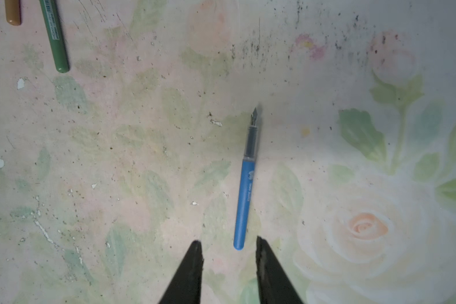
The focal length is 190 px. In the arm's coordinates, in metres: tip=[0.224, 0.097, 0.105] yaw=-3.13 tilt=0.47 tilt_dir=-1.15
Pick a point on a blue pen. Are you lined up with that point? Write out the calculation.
Blue pen: at (246, 185)
Spot straight below the gripper: (243, 193)
Error right in the image ~ 0.003 m
Error up in the image ~ 0.007 m
Image right, in the arm's axes = (cos(yaw), sin(yaw)) = (cos(-3.13), sin(-3.13)) = (-1.000, -0.012)
Image up, in the arm's axes = (-sin(yaw), cos(yaw)) = (0.012, -1.000)
Move = error right * image right + error up * image up = 0.003 * (-1.000, -0.012) + 0.007 * (0.012, -1.000) = (-0.003, -0.007) m
New position = tip + move = (0.224, 0.097) + (-0.003, -0.007) = (0.221, 0.090) m
Distance to move = sqrt((-0.003)**2 + (-0.007)**2) = 0.008 m
Lined up (within 0.02 m)? 0.008 < 0.02, so yes
